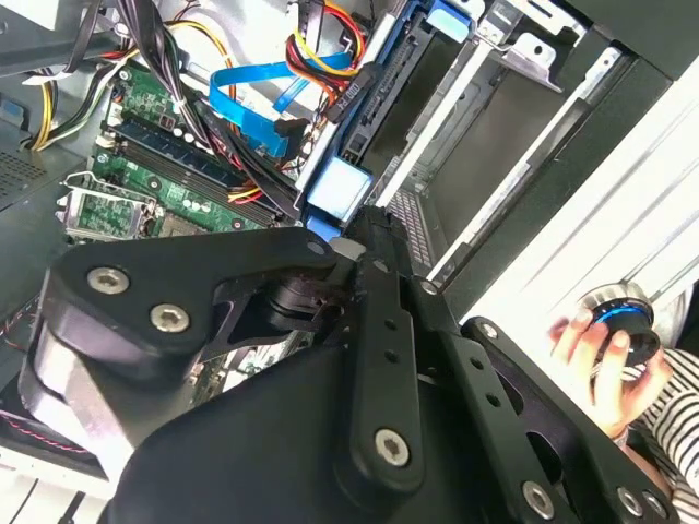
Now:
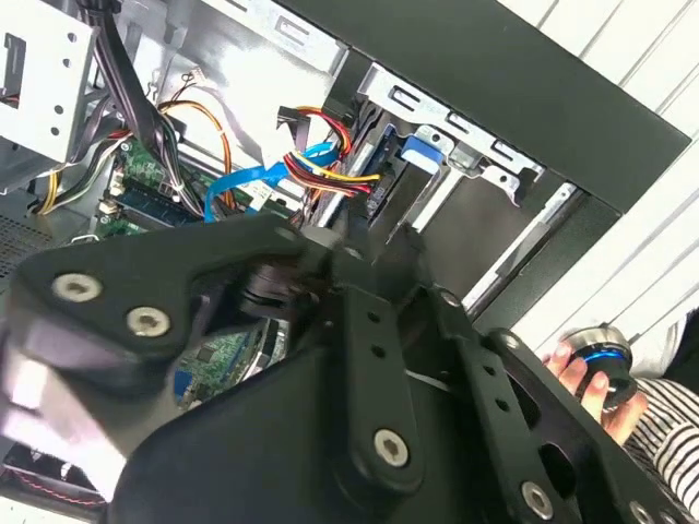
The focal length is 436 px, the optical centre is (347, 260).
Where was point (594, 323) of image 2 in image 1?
[612, 280]
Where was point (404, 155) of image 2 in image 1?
[430, 18]
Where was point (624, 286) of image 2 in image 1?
[645, 238]
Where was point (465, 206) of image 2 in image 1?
[484, 134]
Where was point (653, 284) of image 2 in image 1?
[676, 235]
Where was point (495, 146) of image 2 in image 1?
[533, 1]
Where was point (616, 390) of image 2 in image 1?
[636, 349]
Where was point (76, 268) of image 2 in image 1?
on the gripper
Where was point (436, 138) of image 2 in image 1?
[465, 1]
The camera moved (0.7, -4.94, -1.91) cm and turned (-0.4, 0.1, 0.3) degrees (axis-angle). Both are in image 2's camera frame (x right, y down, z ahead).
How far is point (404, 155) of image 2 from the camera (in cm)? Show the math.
Match in image 1: (430, 18)
Lens distortion: small
Without the rotation = (430, 18) rotated by (0.4, -0.1, -0.3) degrees = (428, 14)
Parallax in y = 14 - 155 = -141 px
Pixels from centre = 14 - 260 = -246 px
Depth = (focal length · move down - pixels from centre · move ahead) / parallax = (436 · (-4.94) - (-246) · (-1.91)) / (-141) = (-2153.84 - 469.86) / (-141) = -2623.7 / (-141) = 18.6 cm
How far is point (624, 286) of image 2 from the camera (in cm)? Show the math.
Match in image 1: (645, 238)
Lens distortion: small
Without the rotation = (645, 238) rotated by (0.4, -0.1, -0.3) degrees = (644, 233)
Parallax in y = 233 - 286 = -53 px
Pixels from centre = 233 - 260 = -27 px
Depth = (focal length · move down - pixels from centre · move ahead) / parallax = (436 · (-4.94) - (-27) · (-1.91)) / (-53) = (-2153.84 - 51.57) / (-53) = -2205.41 / (-53) = 41.6 cm
